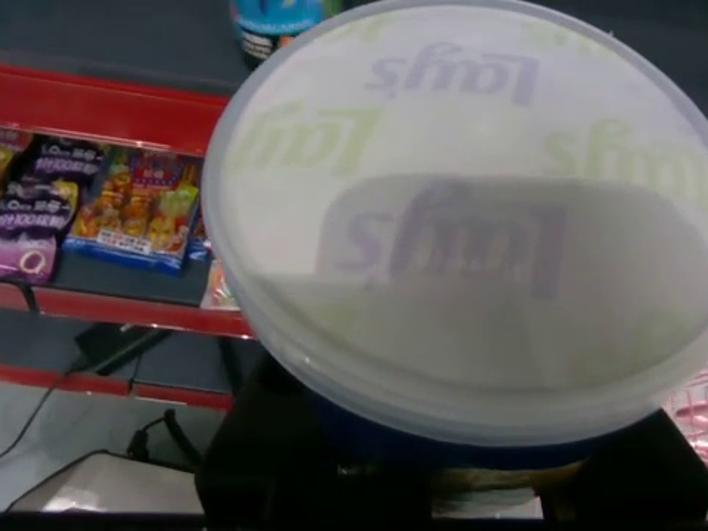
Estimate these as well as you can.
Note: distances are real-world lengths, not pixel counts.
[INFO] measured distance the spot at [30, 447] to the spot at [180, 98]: 44 inches.
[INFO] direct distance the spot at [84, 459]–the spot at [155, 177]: 22 inches.
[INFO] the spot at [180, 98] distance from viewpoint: 12 inches.
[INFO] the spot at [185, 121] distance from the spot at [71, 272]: 20 inches.
